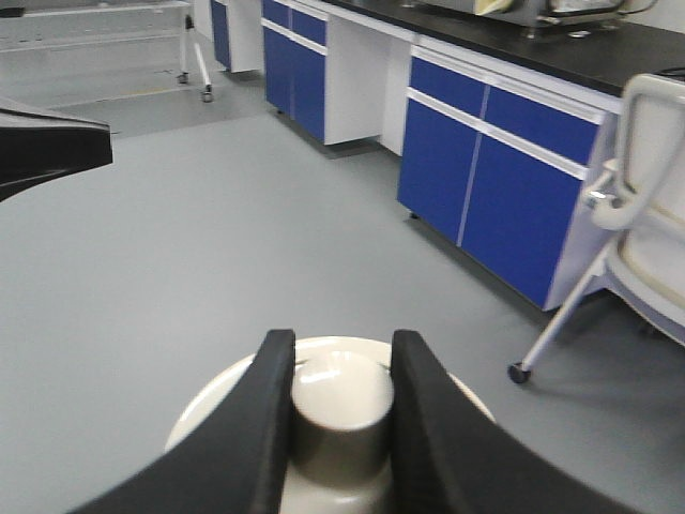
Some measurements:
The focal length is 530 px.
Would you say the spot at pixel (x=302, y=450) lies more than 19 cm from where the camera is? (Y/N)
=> N
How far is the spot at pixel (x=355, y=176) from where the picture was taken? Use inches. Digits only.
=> 100.6
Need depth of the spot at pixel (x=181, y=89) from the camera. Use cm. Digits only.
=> 362.8
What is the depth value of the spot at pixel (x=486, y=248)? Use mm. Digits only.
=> 1705
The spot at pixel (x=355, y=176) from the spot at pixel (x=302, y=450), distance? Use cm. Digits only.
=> 247.6
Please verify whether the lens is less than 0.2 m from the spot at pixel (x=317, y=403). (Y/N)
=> Y
